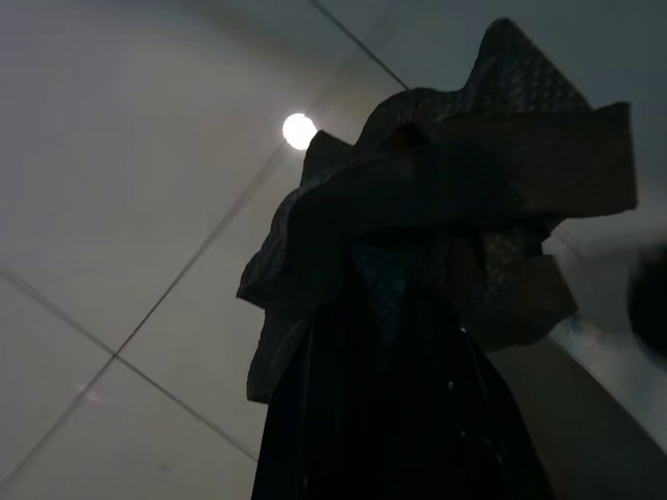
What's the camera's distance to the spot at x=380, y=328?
0.10 m
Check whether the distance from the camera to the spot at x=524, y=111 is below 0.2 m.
yes
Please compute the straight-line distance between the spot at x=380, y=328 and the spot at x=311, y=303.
0.02 m
